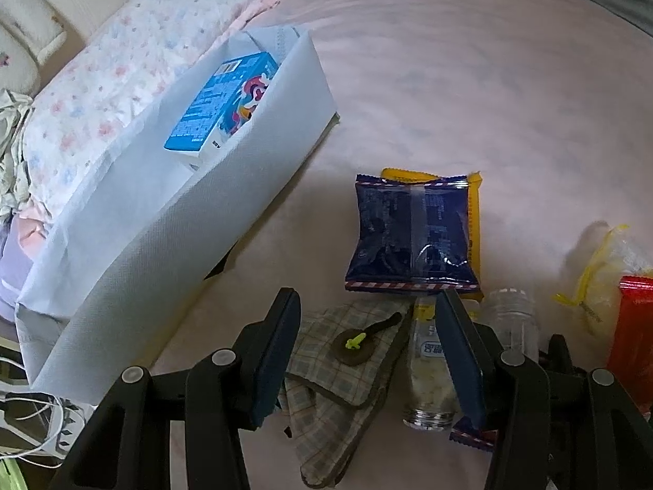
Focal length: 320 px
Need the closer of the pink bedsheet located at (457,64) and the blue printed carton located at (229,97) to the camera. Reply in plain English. From the camera's viewpoint, the closer of the pink bedsheet located at (457,64) and the blue printed carton located at (229,97) is the blue printed carton.
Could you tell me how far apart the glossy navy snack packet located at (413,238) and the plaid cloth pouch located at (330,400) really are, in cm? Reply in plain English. As the crow flies, the glossy navy snack packet located at (413,238) to the plaid cloth pouch located at (330,400) is 11.0 cm.
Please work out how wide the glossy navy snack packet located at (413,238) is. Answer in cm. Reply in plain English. In reality, the glossy navy snack packet located at (413,238) is 7.0 cm wide.
